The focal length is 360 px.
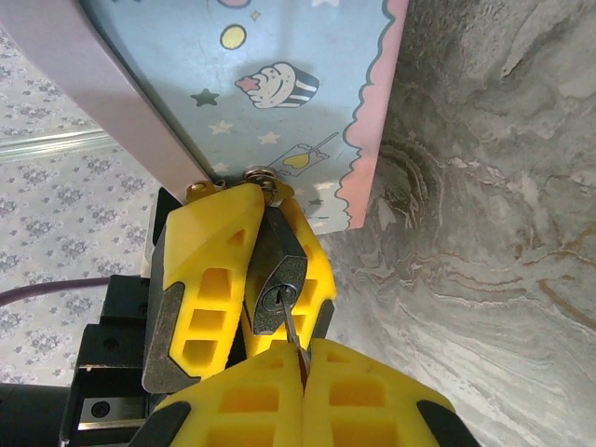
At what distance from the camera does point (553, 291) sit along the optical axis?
100 mm

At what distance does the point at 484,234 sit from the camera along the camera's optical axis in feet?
0.406

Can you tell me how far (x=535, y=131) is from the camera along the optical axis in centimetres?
9.5

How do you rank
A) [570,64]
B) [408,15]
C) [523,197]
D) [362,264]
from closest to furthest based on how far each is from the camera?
[570,64] → [523,197] → [408,15] → [362,264]

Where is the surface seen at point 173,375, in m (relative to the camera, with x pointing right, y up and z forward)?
(-0.040, -0.049, 0.116)

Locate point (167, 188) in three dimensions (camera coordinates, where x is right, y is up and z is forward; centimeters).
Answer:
(-4.6, 1.2, 12.5)

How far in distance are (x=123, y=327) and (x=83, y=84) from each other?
0.104 m

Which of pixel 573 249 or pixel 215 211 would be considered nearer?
pixel 573 249

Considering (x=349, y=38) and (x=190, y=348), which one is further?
(x=190, y=348)

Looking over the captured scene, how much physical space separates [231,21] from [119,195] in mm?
797

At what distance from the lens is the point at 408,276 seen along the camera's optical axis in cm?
19.0

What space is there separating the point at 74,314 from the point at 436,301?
2.476 feet

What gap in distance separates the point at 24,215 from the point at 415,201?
85.6 centimetres

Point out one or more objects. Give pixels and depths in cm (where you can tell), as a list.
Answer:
- key (291,330)
- tin (280,56): 8.7 cm
- padlock (277,280): 10.8 cm

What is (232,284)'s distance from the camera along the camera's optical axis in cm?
11.5

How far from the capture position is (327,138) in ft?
0.381

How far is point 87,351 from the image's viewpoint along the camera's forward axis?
0.452 ft

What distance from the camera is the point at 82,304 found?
0.715 metres
